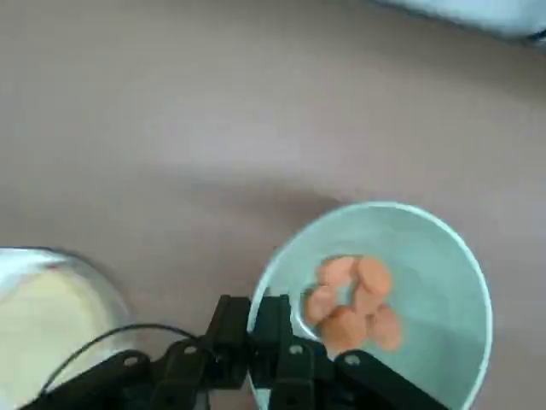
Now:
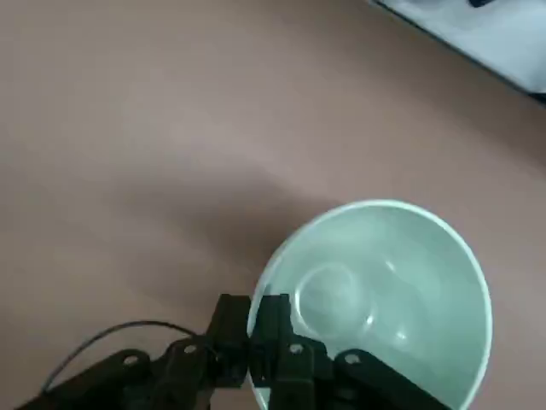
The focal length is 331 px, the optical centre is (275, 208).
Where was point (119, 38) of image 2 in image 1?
[172, 82]
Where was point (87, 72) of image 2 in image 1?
[155, 113]
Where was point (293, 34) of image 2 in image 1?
[304, 41]
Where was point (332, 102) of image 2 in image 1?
[347, 87]
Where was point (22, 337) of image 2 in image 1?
[157, 319]
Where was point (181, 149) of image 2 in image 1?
[238, 154]
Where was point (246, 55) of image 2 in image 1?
[270, 68]
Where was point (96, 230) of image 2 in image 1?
[190, 230]
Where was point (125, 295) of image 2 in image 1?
[222, 274]
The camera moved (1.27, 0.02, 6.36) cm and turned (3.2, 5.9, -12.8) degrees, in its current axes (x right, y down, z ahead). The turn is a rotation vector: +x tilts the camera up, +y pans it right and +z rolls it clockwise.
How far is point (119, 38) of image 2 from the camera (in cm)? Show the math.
In image 1: (172, 82)
Lens distortion: small
With the camera's turn undone = (172, 82) rotated by (-3.2, -5.9, 12.8) degrees = (166, 75)
Shift in x = 166 - 119 = 47 px
Pixels from centre = 166 - 275 = -109 px
Depth = (focal length * move right - pixels from centre * move ahead) / shift = (331 * 1.27 - (-109) * 6.36) / 47 = (420.37 - (-693.24)) / 47 = 1113.61 / 47 = 23.7 cm
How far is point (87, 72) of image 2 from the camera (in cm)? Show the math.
In image 1: (155, 113)
Lens distortion: small
With the camera's turn undone = (155, 113) rotated by (-3.2, -5.9, 12.8) degrees = (141, 101)
Shift in x = 141 - 87 = 54 px
Pixels from centre = 141 - 275 = -134 px
Depth = (focal length * move right - pixels from centre * move ahead) / shift = (331 * 1.27 - (-134) * 6.36) / 54 = (420.37 - (-852.24)) / 54 = 1272.61 / 54 = 23.6 cm
